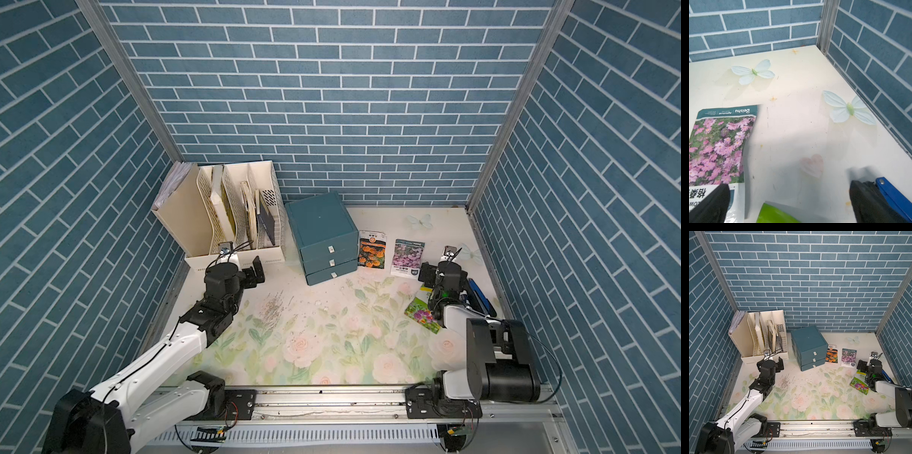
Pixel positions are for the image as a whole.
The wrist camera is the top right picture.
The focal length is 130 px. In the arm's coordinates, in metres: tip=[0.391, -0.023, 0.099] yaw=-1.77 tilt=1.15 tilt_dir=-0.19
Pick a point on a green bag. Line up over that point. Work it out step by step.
Green bag: at (776, 214)
Going straight down, the gripper lands at: (786, 202)
Offset right in the picture ≈ -0.013 m
Offset up in the picture ≈ -0.012 m
Picture right, in the arm's axes = (cos(yaw), sin(yaw)) = (cos(-1.77), sin(-1.77)) = (-0.198, -0.980)
Picture up, in the arm's axes = (-sin(yaw), cos(yaw)) = (0.980, -0.198)
Move = offset right × picture right + offset up × picture up = -0.013 × (-0.198, -0.980) + (-0.012) × (0.980, -0.198) = (-0.009, 0.015) m
New position = tip + move = (0.391, -0.023) + (-0.009, 0.015) = (0.382, -0.008) m
Distance to move = √((-0.009)² + 0.015²) = 0.017 m
Lined up already (within 0.02 m)? 0.017 < 0.02, so yes
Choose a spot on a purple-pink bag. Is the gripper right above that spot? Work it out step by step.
Purple-pink bag: at (714, 150)
Going straight down, the gripper lands at: (786, 202)
Offset right in the picture ≈ -0.112 m
Offset up in the picture ≈ 0.061 m
Picture right, in the arm's axes = (cos(yaw), sin(yaw)) = (cos(-1.77), sin(-1.77)) = (-0.198, -0.980)
Picture up, in the arm's axes = (-sin(yaw), cos(yaw)) = (0.980, -0.198)
Move = offset right × picture right + offset up × picture up = -0.112 × (-0.198, -0.980) + 0.061 × (0.980, -0.198) = (0.082, 0.098) m
New position = tip + move = (0.391, -0.023) + (0.082, 0.098) = (0.473, 0.075) m
Distance to move = √(0.082² + 0.098²) = 0.128 m
Lined up (within 0.02 m)? 0.128 ≥ 0.02, so no
